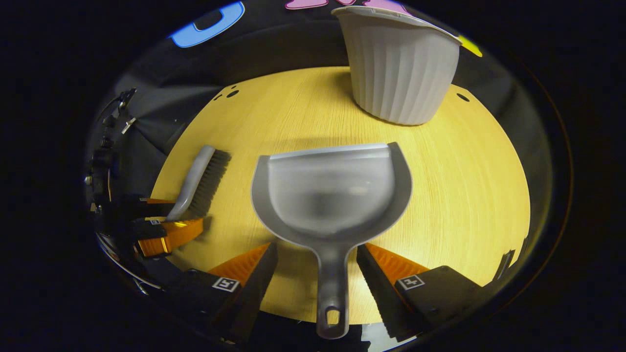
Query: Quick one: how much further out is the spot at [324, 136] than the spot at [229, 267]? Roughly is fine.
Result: Roughly 6 in
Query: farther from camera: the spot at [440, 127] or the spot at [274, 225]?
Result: The spot at [440, 127]
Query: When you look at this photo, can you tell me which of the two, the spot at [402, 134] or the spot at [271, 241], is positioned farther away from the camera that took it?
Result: The spot at [402, 134]
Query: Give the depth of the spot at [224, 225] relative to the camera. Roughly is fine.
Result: Roughly 8 in
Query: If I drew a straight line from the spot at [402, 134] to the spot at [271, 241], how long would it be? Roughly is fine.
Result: Roughly 10 in
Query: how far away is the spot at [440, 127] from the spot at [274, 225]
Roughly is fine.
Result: Roughly 13 in
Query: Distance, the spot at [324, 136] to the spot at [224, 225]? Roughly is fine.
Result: Roughly 9 in
